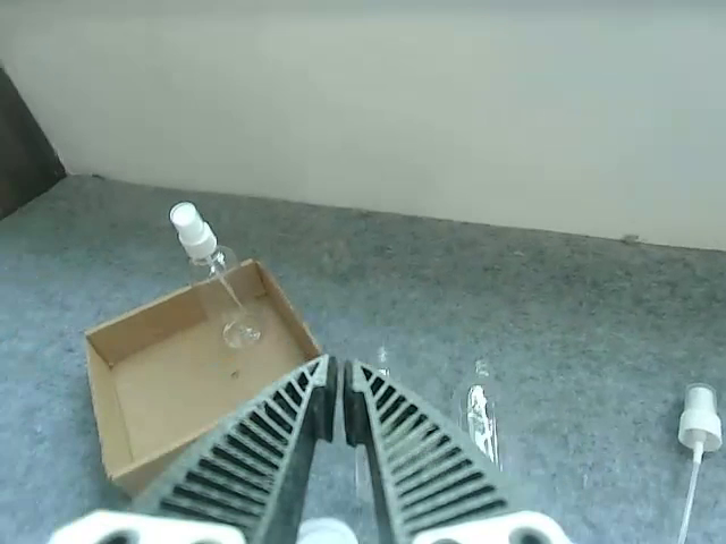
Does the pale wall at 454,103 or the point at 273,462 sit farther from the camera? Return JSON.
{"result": "pale wall at 454,103"}
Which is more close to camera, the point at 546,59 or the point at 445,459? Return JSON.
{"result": "point at 445,459"}
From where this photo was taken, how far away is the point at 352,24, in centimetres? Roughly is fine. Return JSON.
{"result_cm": 42}
